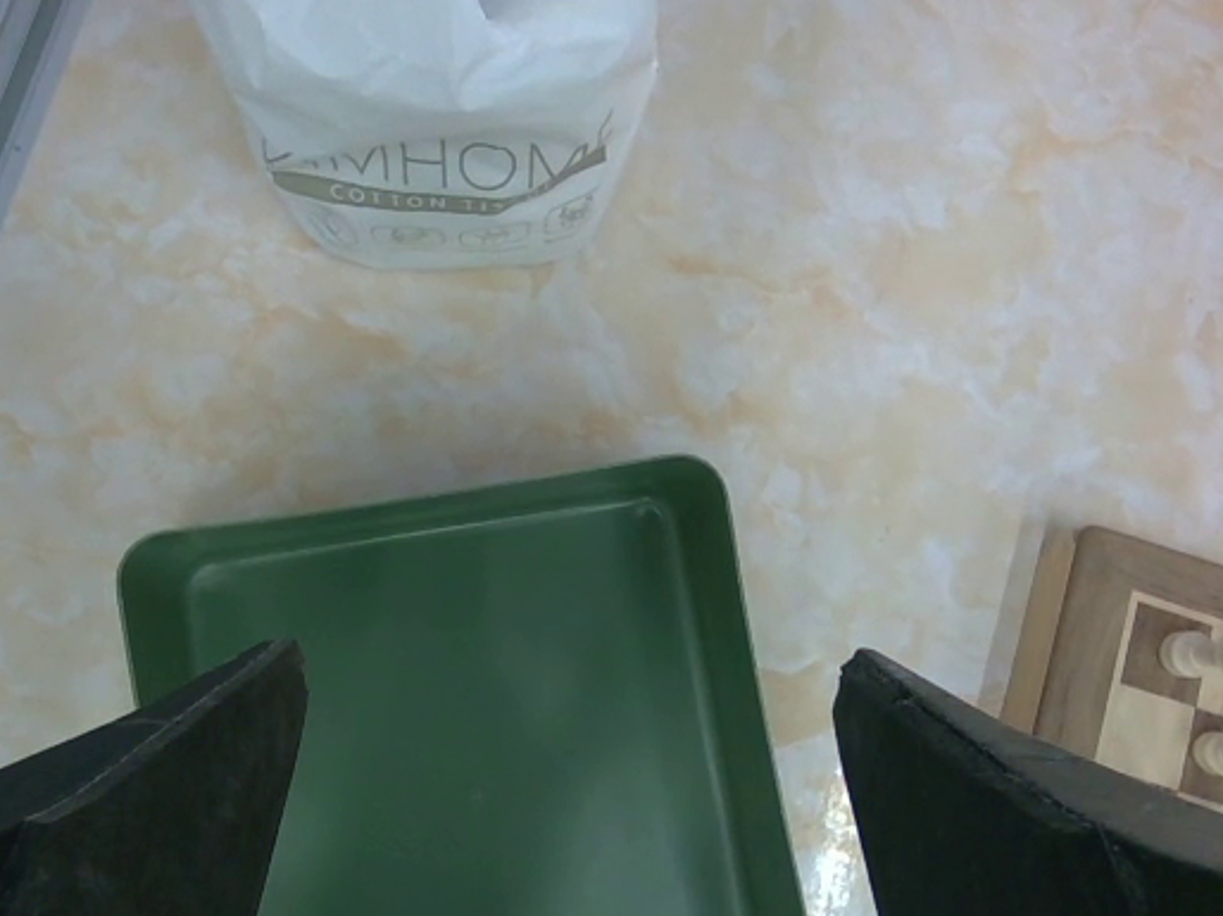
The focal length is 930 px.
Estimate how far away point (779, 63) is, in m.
0.367
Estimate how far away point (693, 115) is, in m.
0.361
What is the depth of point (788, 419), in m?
0.351
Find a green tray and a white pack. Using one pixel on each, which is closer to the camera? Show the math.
Green tray: pixel (531, 912), depth ≈ 32.0 cm
White pack: pixel (441, 124), depth ≈ 24.3 cm
Depths: 24.3 < 32.0
Closer to the camera: white pack
